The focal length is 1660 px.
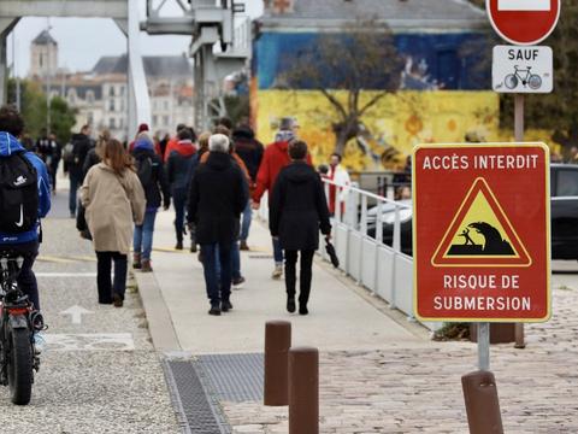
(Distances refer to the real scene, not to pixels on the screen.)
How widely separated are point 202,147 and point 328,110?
160 ft

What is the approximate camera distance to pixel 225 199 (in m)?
15.0

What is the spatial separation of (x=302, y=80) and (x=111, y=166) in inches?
2060

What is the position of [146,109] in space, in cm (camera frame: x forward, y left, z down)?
(3542, 304, -230)

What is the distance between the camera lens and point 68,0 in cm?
3778

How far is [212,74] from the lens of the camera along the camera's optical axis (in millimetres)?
43118

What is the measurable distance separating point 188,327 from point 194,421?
4.59m

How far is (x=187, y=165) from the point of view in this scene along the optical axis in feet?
69.7

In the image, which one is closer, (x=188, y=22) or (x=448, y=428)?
(x=448, y=428)

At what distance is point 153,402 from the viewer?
9.83 metres

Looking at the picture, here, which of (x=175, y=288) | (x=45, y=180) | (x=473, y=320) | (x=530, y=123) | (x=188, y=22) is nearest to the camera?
(x=473, y=320)

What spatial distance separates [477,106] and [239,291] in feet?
176

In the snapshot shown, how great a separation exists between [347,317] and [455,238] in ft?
23.4

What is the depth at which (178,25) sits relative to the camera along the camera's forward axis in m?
40.5

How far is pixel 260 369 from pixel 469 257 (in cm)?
405

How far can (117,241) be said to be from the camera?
15509mm

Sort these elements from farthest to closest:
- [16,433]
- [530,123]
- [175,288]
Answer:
[530,123] > [175,288] > [16,433]

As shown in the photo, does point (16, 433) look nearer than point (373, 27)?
Yes

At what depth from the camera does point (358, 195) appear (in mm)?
19424

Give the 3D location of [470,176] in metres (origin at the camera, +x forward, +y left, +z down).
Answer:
(7.49, -0.82, -0.18)

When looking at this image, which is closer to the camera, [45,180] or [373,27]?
[45,180]

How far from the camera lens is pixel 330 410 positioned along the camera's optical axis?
9466 millimetres

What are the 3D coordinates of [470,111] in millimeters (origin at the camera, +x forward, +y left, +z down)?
(69783, -7645, -4446)
